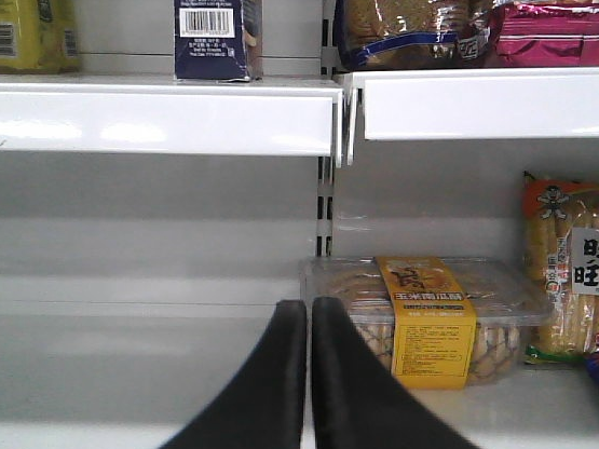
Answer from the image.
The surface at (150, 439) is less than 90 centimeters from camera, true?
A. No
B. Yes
B. Yes
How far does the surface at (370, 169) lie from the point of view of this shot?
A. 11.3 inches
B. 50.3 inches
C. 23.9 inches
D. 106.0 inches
C. 23.9 inches
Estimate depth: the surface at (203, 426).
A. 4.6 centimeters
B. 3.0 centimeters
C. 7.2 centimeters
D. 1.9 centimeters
C. 7.2 centimeters
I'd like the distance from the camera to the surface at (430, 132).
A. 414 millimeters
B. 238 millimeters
B. 238 millimeters
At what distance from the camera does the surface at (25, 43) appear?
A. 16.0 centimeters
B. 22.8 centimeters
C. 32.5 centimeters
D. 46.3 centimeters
D. 46.3 centimeters
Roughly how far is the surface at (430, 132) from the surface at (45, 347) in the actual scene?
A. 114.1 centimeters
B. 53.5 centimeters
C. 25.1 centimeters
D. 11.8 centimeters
B. 53.5 centimeters
